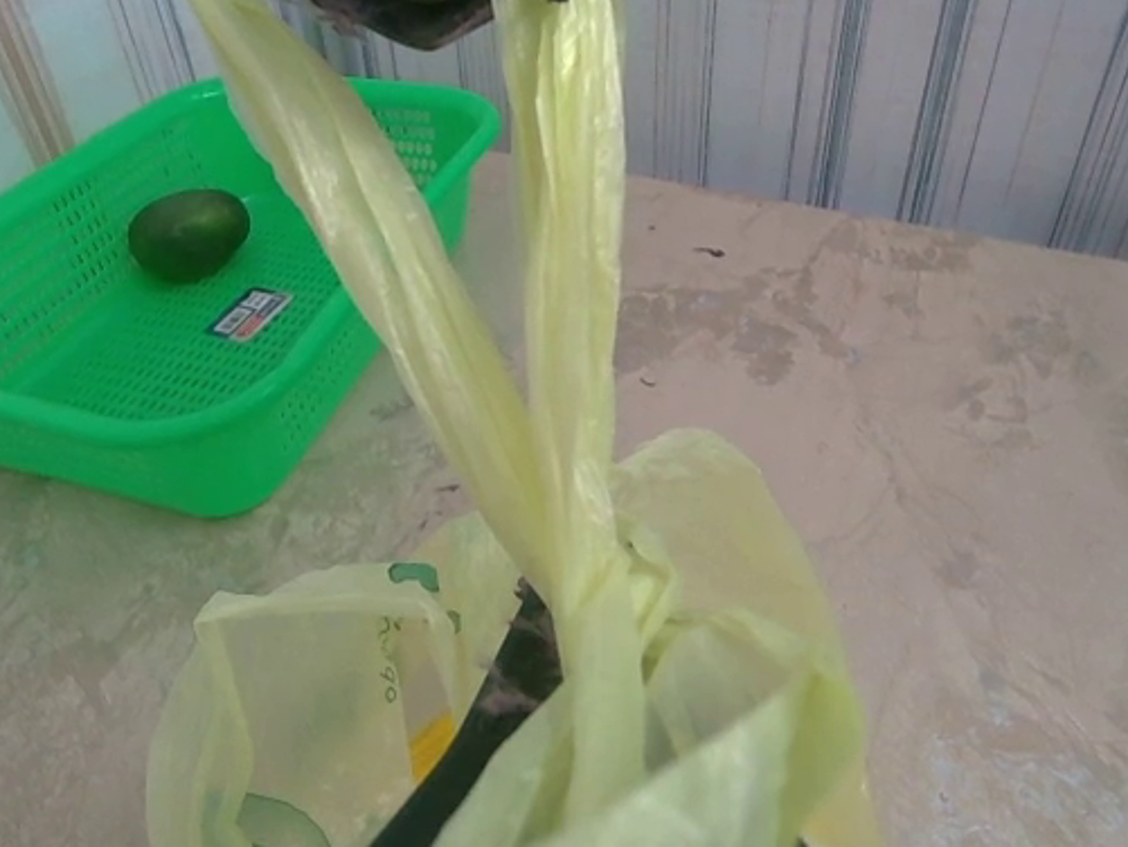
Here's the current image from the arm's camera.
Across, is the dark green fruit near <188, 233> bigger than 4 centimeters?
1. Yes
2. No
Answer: 1
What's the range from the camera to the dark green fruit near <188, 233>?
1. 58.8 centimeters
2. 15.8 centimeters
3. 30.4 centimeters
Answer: 1
